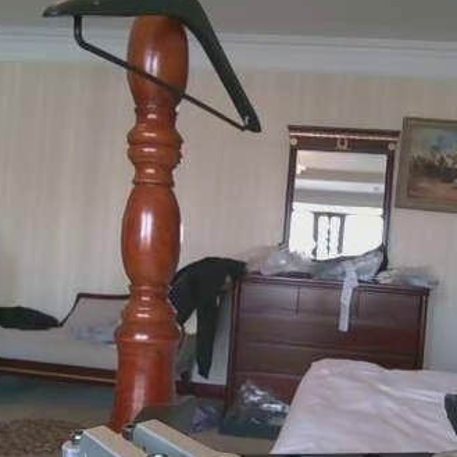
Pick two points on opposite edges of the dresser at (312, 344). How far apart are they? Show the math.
True size: about 114.7 cm
Edge pixels: (231, 339), (422, 353)
Size in pixels = sqrt((422 - 231)^2 + (353 - 339)^2) = 192 px
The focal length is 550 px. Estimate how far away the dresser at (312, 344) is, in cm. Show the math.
Distance = focal length * true size / size in pixels = 550 * 114.7 / 192 = 328.6 cm
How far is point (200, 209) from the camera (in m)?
3.846
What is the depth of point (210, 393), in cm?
353.2
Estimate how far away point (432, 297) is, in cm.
369.4
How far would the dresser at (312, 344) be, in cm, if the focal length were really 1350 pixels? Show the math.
Distance = focal length * true size / size in pixels = 1350 * 114.7 / 192 = 806.5 cm
